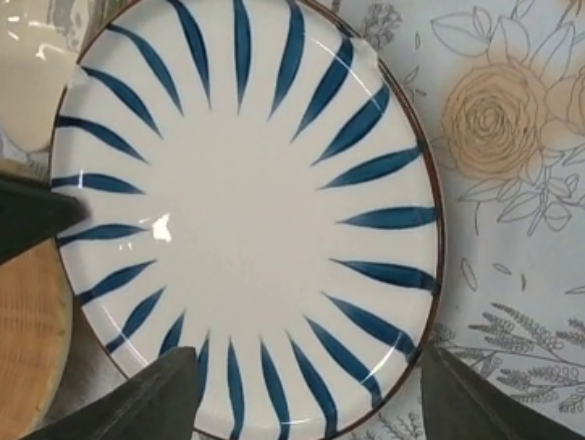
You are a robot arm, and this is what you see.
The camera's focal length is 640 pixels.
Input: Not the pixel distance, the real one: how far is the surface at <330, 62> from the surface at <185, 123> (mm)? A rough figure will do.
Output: 80mm
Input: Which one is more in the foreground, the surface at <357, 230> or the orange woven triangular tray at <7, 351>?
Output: the surface at <357, 230>
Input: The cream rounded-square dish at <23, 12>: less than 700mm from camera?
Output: yes
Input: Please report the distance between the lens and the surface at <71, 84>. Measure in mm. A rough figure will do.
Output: 304mm
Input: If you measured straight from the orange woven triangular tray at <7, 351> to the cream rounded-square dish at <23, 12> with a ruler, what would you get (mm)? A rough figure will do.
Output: 242mm
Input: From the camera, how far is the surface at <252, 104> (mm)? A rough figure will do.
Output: 265mm
